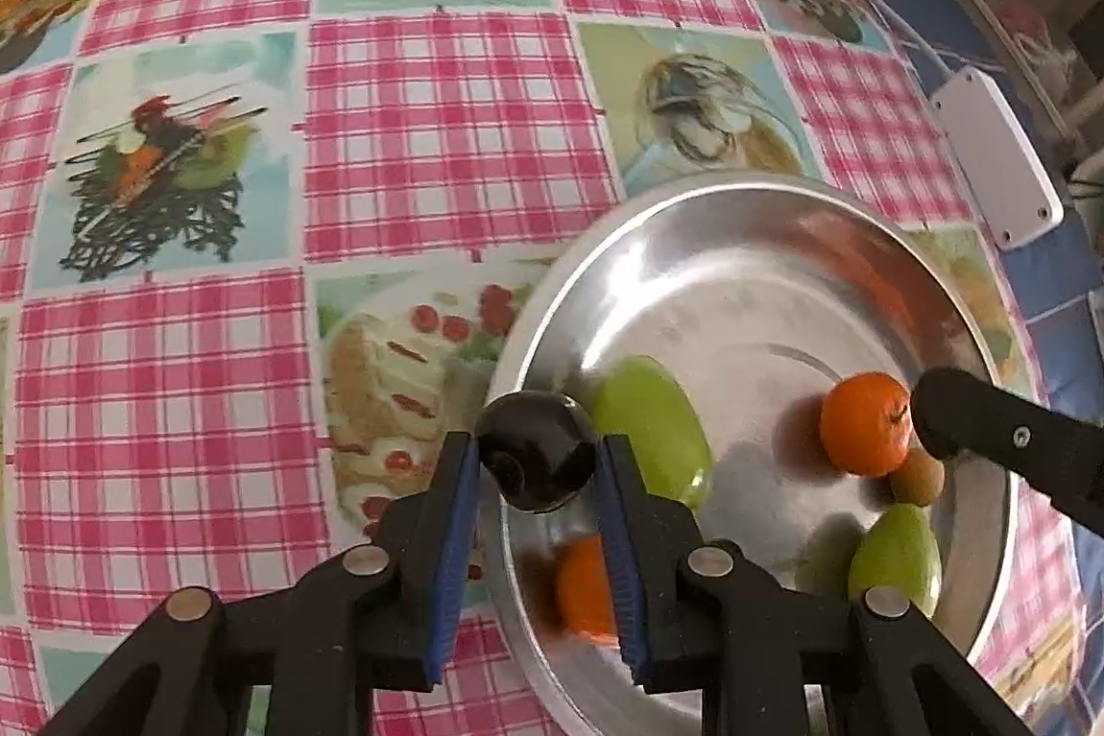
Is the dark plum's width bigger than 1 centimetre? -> yes
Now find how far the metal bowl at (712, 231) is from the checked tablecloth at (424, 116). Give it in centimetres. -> roughly 12.2 centimetres
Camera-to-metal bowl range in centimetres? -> 21.4 centimetres.
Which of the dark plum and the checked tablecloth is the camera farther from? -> The checked tablecloth is the farther one.
